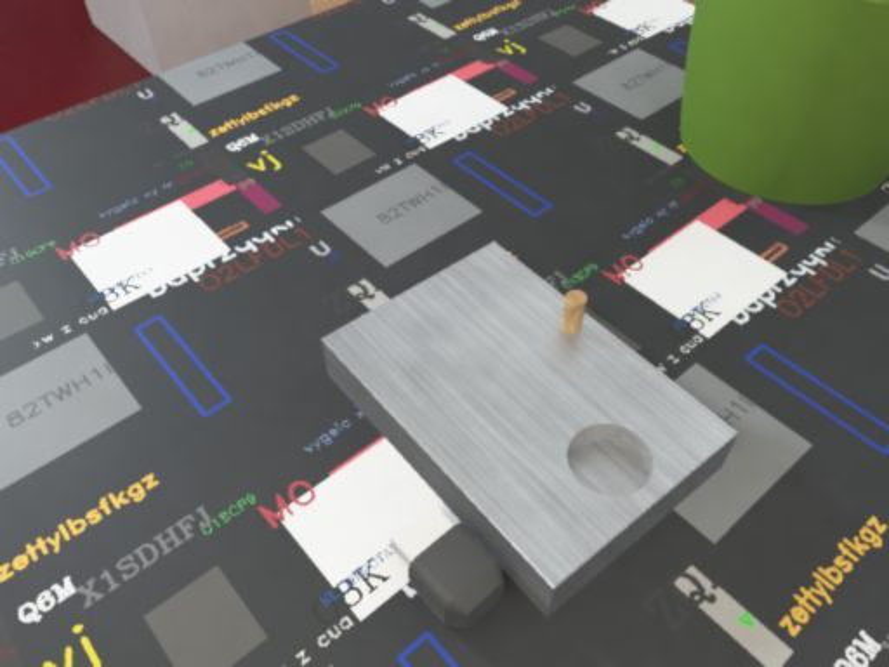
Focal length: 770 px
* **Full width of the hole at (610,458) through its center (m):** 0.030 m
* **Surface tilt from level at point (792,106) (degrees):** 86 degrees
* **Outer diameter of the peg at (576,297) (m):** 0.008 m
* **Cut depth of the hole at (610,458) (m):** 0.012 m
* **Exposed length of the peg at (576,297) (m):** 0.017 m
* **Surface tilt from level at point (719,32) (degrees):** 87 degrees
